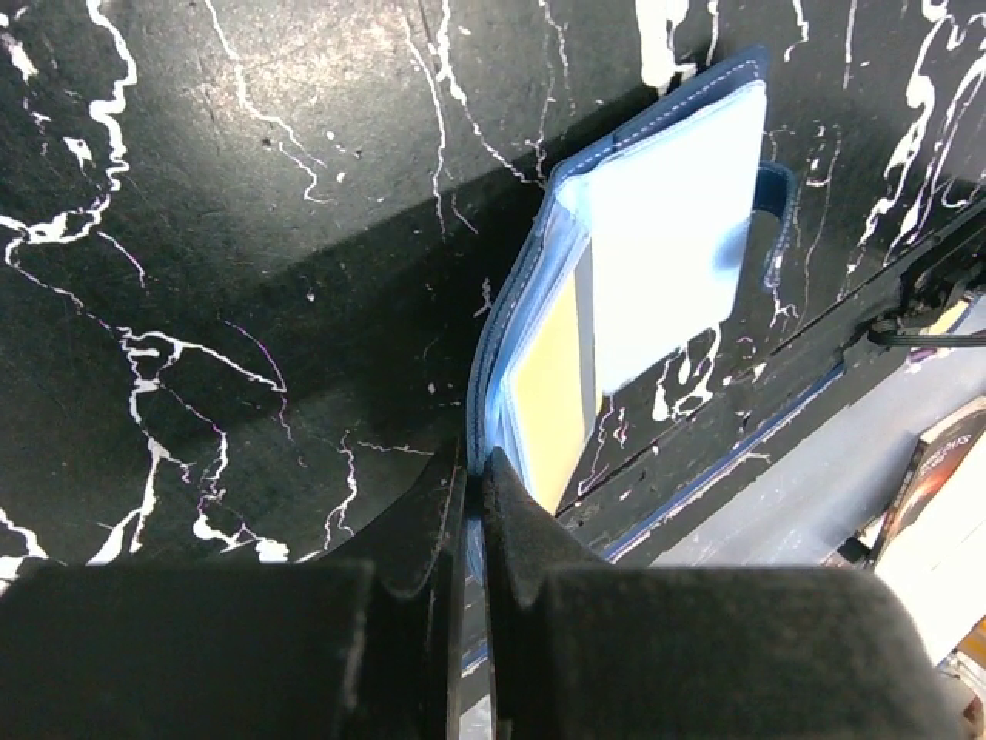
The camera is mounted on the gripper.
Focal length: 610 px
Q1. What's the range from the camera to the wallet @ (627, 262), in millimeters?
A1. 186 millimeters

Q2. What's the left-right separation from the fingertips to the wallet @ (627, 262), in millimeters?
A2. right by 46 millimeters

